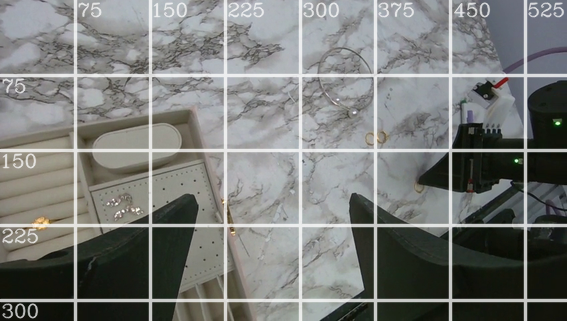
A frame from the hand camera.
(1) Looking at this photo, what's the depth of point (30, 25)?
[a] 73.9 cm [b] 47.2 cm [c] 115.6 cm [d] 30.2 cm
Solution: d
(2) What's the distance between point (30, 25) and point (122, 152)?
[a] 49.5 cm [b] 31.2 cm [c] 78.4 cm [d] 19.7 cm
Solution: d
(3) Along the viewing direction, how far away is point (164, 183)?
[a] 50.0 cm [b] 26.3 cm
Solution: b
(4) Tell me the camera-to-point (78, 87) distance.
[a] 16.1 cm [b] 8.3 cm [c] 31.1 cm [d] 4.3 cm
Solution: c
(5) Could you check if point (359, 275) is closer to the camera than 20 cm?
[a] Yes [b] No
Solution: b
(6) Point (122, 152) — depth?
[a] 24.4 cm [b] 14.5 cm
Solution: a
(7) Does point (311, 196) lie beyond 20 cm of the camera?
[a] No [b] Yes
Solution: b
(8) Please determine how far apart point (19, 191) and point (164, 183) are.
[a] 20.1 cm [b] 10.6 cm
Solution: b
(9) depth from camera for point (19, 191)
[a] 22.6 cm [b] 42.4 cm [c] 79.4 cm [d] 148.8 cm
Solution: a
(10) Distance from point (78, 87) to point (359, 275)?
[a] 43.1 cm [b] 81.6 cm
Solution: a
